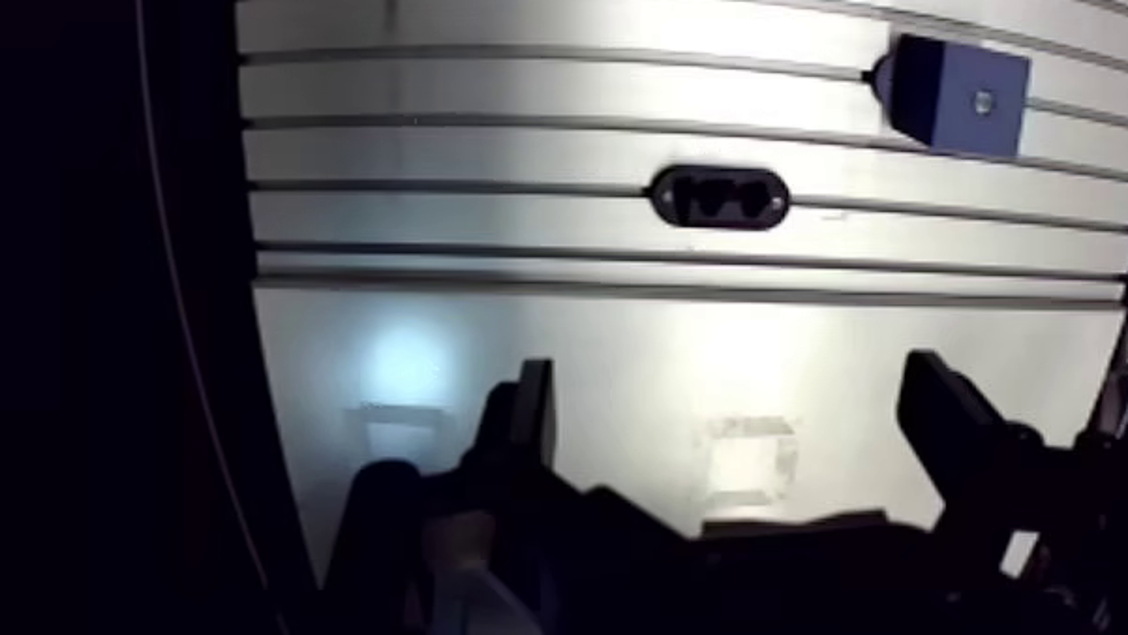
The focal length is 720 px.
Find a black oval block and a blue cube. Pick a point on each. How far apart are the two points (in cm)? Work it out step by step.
Black oval block: pixel (717, 198), depth ≈ 51.2 cm
Blue cube: pixel (956, 94), depth ≈ 43.2 cm
Gap in the image plane ≈ 16.9 cm
Depth gap = 51.2 − 43.2 = 8.0 cm
Distance = √(gap in the image plane² + depth gap²) = √(16.9² + 8.0²) = 18.7 cm
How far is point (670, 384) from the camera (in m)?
0.578
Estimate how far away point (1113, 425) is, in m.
0.607
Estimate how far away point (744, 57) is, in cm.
48.9
